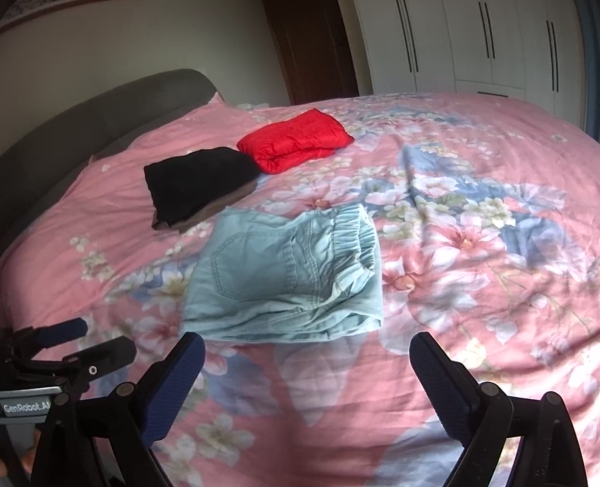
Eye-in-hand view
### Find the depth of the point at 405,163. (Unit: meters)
0.477

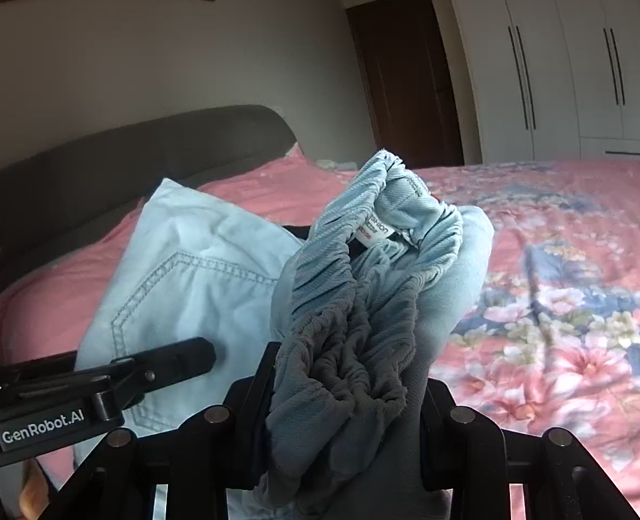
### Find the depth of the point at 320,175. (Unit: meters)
1.390

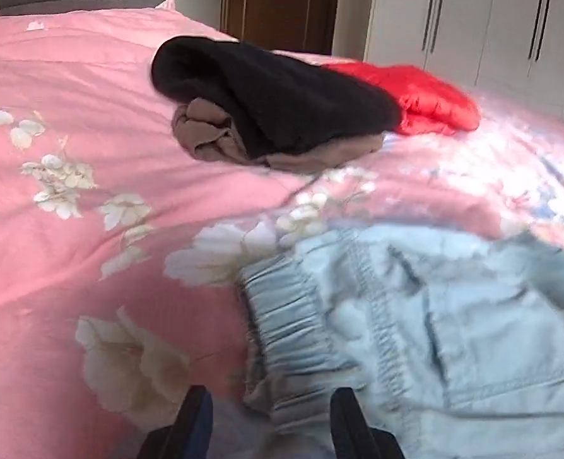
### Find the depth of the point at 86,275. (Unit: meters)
0.241

